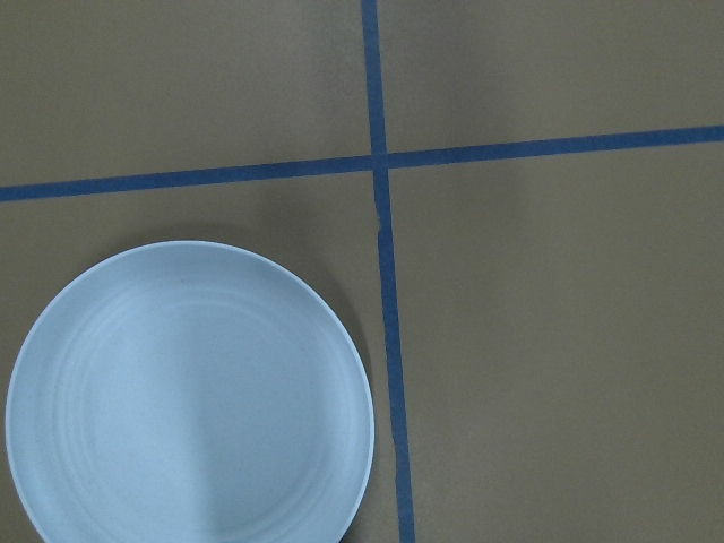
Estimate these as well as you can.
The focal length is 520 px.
Q: Camera distance of the blue plate at pixel [186, 396] in cm? Format: JSON
A: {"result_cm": 34.6}
Q: Is it more than 20 cm from the camera to the spot at [640, 421]? Format: JSON
A: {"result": true}
Q: What distance is there between the spot at [304, 500] and the blue plate at pixel [186, 396] in cm? Format: JSON
A: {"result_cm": 10.3}
Q: How much distance separates the camera from the spot at [304, 500] in cm? Format: JSON
A: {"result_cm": 33.9}
Q: Tell me how far into the scene the spot at [148, 459] sits, measured from the camera. I need it in cm. Format: JSON
A: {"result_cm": 34.6}
Q: What distance separates the spot at [621, 97] from the camera in cm? Format: JSON
A: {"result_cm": 33.7}
Q: How far into the scene is the spot at [489, 158], counting from the camera in cm? Format: JSON
A: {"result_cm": 34.0}
